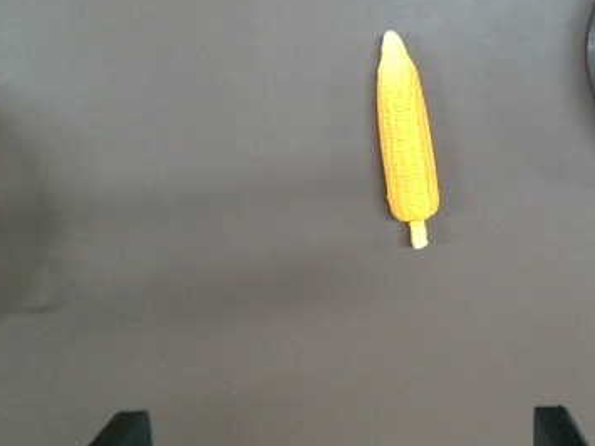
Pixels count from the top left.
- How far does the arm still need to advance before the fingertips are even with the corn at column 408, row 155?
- About 446 mm.
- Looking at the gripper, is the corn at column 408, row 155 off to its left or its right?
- The answer is right.
